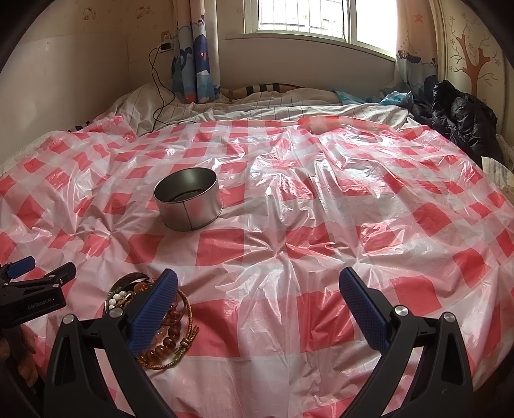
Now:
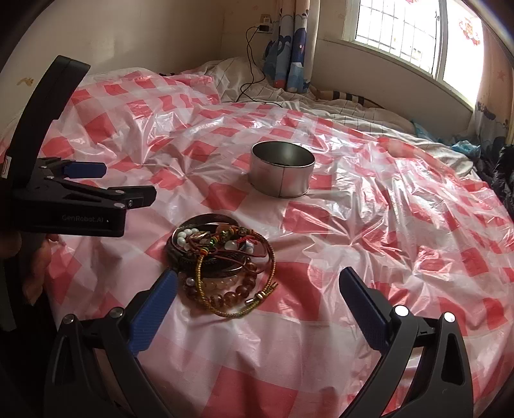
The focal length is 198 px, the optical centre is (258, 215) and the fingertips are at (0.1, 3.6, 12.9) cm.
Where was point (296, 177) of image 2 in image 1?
[202, 203]
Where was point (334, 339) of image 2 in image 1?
[260, 371]
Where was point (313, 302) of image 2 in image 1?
[232, 339]
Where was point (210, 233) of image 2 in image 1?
[132, 294]
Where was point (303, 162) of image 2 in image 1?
[205, 185]
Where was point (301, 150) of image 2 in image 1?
[203, 172]
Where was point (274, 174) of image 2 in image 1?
[178, 210]
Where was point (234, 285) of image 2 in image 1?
[163, 337]
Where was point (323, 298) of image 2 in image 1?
[241, 332]
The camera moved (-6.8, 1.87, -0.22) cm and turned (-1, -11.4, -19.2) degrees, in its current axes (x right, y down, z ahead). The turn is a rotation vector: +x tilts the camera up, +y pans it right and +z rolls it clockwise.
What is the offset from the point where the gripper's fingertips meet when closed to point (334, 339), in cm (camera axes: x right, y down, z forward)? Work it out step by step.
In image 1: (260, 371)
Lens distortion: too large to triangulate
Depth ≈ 11.5 cm
Right of the camera ≈ 5.5 cm
Down from the camera ≈ 8.9 cm
From the fingertips = (right, down, depth) − fingertips = (5.5, 8.9, 11.5) − (0.1, 3.6, 12.9) = (5.4, 5.3, -1.4) cm
If I closed now, would that point be between the fingertips? no
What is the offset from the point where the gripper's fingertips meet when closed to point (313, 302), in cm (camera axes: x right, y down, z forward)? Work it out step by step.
In image 1: (232, 339)
Lens distortion: too large to triangulate
Depth ≈ 14.2 cm
Right of the camera ≈ 4.3 cm
Down from the camera ≈ 6.9 cm
From the fingertips = (right, down, depth) − fingertips = (4.3, 6.9, 14.2) − (0.1, 3.6, 12.9) = (4.2, 3.3, 1.3) cm
If I closed now, would that point be between the fingertips? no
